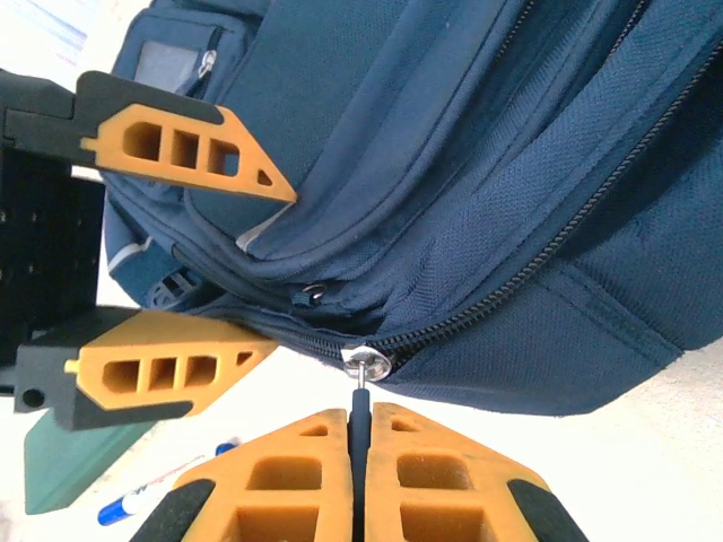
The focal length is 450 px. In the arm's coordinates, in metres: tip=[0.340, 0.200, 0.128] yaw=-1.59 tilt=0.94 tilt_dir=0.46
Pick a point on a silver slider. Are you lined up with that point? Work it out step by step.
Silver slider: pixel (366, 363)
Where the gripper would land, going straight down: (512, 425)
Error right in the picture ≈ -0.004 m
Error up in the picture ≈ 0.015 m
Picture right, in the arm's axes = (cos(yaw), sin(yaw)) = (cos(-1.59), sin(-1.59)) = (-0.019, -1.000)
Picture up, in the arm's axes = (-sin(yaw), cos(yaw)) = (1.000, -0.019)
Move = error right × picture right + error up × picture up = -0.004 × (-0.019, -1.000) + 0.015 × (1.000, -0.019) = (0.015, 0.004) m
New position = tip + move = (0.340, 0.200) + (0.015, 0.004) = (0.355, 0.204) m
Distance to move = √(0.015² + 0.004²) = 0.016 m
Lined up (within 0.02 m)? 0.016 < 0.02, so yes
